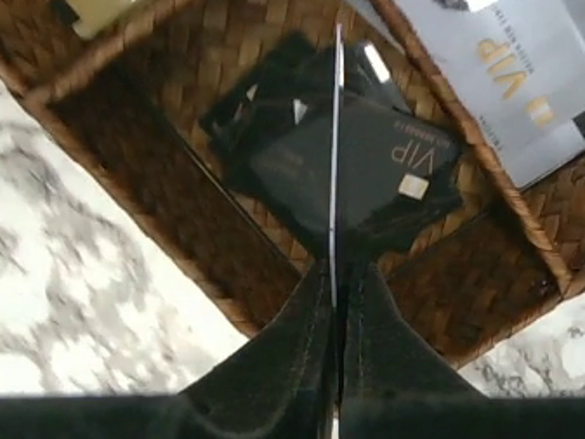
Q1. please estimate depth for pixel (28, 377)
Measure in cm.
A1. It's 32.9 centimetres away.

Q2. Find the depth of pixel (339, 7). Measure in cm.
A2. It's 25.3 centimetres away.

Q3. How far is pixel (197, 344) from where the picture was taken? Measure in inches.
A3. That's 12.7 inches.

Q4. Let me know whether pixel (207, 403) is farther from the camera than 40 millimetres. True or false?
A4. true

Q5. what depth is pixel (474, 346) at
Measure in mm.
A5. The camera is 232 millimetres from pixel (474, 346).

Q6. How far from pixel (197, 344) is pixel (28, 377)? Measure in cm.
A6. 7.7 centimetres

